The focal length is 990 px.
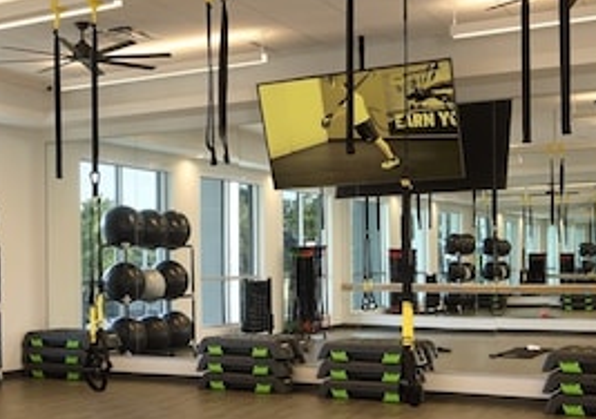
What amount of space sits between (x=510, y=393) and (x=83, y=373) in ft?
13.9

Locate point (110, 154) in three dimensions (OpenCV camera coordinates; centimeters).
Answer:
(-220, -64, 1139)

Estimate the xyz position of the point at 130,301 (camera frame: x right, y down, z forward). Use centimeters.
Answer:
(-180, 100, 1045)

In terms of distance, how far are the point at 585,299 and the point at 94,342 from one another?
11046 mm

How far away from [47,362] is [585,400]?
536 centimetres

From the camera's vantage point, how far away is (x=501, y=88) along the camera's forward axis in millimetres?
8989

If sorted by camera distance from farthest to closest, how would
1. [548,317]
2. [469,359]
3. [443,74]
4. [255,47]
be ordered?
[548,317]
[469,359]
[255,47]
[443,74]

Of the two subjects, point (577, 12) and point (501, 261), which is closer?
point (577, 12)

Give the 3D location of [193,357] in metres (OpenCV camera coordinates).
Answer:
(-1.11, 1.56, 10.29)

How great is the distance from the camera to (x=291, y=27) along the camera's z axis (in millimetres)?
8501

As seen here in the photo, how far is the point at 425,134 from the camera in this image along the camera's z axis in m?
7.66

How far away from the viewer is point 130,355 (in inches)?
408

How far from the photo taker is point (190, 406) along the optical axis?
27.4 feet

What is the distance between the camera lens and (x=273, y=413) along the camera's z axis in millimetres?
7995

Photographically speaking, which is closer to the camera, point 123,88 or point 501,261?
point 123,88

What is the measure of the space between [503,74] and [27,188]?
5.32 meters

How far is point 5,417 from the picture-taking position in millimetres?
7647

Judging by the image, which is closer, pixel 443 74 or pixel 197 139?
pixel 443 74

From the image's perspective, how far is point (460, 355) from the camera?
36.6 feet

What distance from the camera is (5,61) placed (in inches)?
359

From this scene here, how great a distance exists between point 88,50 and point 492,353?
6265 mm

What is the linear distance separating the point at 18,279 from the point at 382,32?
475 centimetres

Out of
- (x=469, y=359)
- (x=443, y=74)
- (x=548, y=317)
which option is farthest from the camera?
(x=548, y=317)
